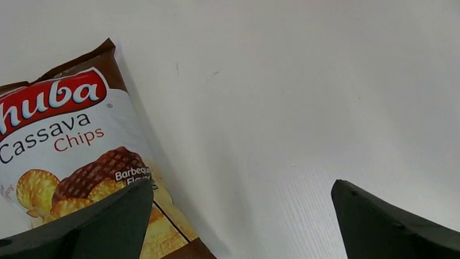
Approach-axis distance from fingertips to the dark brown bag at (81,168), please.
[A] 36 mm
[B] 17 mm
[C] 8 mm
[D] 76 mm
[D] 76 mm
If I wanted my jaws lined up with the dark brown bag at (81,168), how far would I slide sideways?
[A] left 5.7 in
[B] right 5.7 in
[A] left 5.7 in
